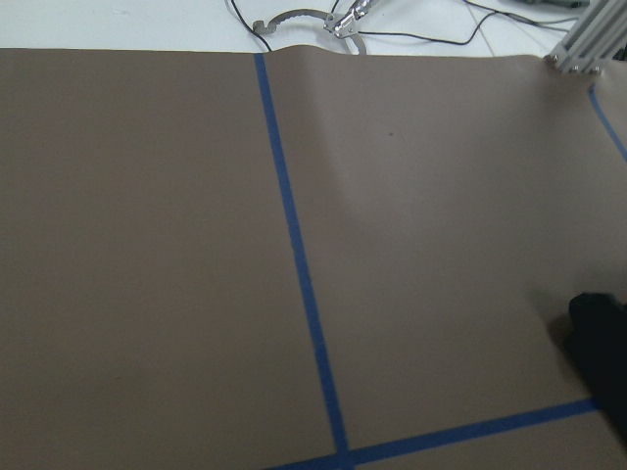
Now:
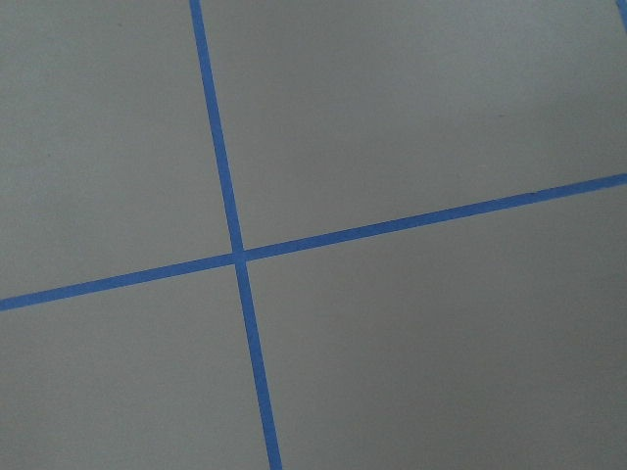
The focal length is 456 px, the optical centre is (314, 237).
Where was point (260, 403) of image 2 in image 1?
out of view
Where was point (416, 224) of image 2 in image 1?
out of view
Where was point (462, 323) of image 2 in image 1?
out of view
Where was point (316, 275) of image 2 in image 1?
out of view
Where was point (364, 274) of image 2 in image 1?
out of view
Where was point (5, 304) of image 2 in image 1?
out of view
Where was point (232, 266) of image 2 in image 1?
out of view
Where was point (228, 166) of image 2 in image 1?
out of view
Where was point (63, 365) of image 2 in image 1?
out of view
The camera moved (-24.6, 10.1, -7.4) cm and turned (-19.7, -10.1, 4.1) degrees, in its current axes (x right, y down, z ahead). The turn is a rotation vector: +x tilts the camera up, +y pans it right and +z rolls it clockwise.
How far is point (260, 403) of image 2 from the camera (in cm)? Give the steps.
Match in image 1: out of view, so can't triangulate
Depth by eye: about 38.3 cm
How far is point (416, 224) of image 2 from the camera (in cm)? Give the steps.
Match in image 1: out of view, so can't triangulate
Depth by eye: about 40.5 cm
